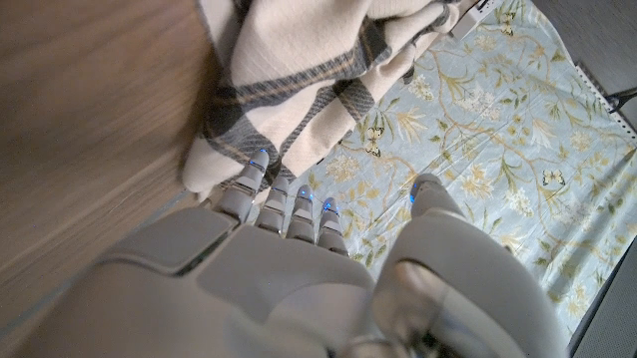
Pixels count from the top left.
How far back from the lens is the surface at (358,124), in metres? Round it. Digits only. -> 0.62
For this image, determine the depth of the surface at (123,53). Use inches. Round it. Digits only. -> 4
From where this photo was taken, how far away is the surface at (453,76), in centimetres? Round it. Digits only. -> 71
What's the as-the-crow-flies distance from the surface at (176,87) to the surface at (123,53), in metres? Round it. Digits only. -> 0.04
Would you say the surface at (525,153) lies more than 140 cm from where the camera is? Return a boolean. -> False
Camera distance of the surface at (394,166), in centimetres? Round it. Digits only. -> 61
